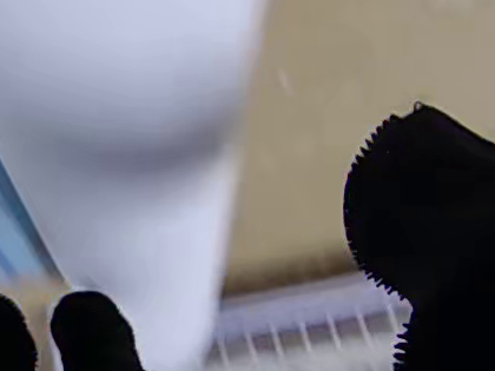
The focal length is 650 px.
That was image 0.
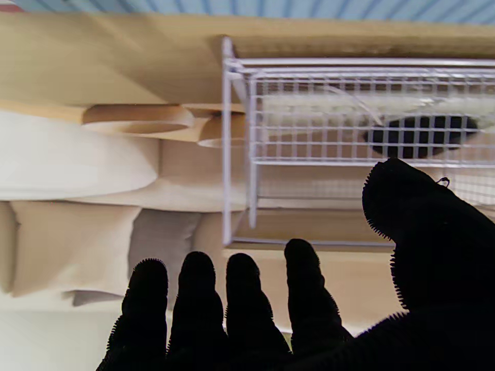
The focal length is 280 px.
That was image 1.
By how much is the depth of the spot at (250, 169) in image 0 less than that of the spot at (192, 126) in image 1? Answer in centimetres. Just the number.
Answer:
31.5
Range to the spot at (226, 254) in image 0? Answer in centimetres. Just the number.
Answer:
31.4
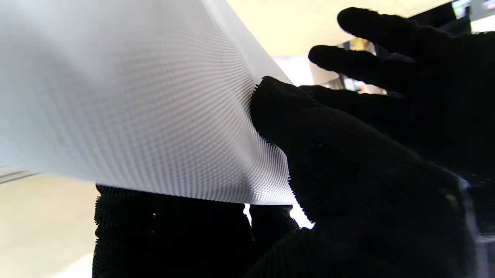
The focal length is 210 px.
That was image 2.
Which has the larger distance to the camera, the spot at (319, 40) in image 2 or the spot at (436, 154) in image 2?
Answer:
spot at (319, 40) in image 2
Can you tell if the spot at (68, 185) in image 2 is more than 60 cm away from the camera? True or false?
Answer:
False.
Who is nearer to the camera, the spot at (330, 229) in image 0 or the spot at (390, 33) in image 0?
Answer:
spot at (390, 33) in image 0
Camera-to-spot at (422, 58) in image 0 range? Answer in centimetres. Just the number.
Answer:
19.7
